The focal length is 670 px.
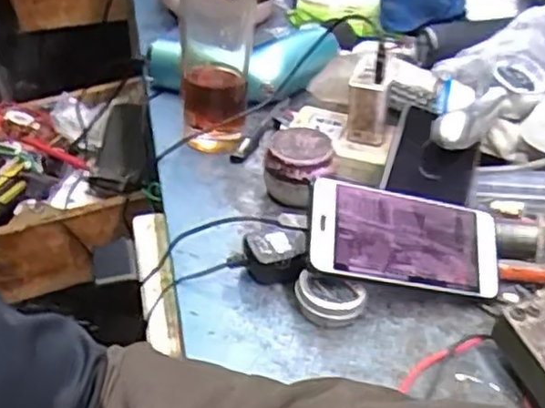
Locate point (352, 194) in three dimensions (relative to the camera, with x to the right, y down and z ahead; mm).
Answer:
(61, -7, 501)

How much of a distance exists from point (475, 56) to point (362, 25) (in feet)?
0.560

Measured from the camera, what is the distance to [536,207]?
58.5cm

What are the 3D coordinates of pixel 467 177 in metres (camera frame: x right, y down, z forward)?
(0.176, -0.024, 0.591)

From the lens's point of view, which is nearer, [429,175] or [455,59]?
[429,175]

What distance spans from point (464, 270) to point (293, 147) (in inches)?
6.95

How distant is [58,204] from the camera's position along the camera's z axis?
31.43 inches

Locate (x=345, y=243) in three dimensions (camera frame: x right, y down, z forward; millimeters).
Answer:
(54, 29, 486)

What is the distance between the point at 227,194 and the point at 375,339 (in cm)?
20.9

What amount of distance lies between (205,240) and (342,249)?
4.64 inches

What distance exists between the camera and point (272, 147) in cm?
57.2

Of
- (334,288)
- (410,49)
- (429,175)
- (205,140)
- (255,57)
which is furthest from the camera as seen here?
(410,49)

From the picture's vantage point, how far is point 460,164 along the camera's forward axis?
1.931 ft

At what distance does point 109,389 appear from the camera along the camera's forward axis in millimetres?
325

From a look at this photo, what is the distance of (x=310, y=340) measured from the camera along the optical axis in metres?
0.467

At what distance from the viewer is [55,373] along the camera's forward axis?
12.17 inches

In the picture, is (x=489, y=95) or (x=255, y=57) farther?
(x=255, y=57)

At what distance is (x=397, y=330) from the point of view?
483 mm

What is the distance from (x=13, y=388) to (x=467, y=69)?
587 millimetres

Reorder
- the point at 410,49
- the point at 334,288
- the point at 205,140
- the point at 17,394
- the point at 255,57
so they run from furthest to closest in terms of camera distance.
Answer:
the point at 410,49, the point at 255,57, the point at 205,140, the point at 334,288, the point at 17,394

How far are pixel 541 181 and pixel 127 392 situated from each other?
432 millimetres

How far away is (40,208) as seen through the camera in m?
0.783
